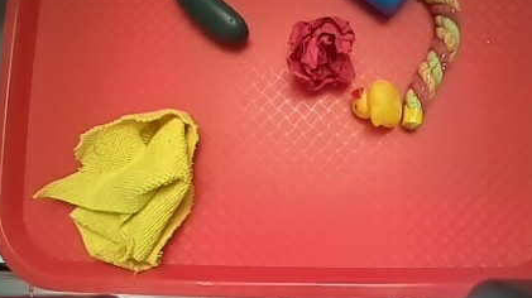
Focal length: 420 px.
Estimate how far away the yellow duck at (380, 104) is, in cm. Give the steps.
True size ≈ 3.2 cm
Edges: (351, 104), (401, 104)
Size in the image = 401 − 351 = 50 px
Depth = focal length × true size ÷ size in the image = 420 × 3.2 ÷ 50 = 26.9 cm
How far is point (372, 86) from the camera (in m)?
0.276
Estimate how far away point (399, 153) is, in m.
0.291
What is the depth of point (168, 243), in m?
0.291
